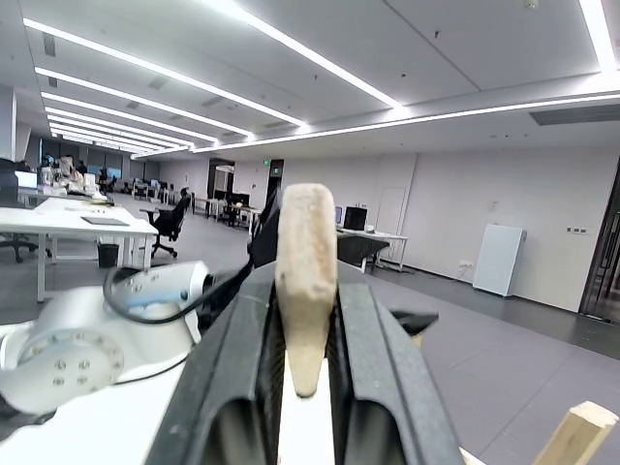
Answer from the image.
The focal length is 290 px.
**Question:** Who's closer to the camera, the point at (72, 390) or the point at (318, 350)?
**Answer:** point at (318, 350)

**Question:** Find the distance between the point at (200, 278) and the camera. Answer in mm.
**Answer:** 205

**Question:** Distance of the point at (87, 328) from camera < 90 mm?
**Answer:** No.

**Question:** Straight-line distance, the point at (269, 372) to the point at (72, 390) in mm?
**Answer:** 207

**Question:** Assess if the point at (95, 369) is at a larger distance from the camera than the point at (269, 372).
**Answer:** Yes.

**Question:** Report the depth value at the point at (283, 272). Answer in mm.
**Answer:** 73

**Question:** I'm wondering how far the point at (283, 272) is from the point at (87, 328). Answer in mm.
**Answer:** 177

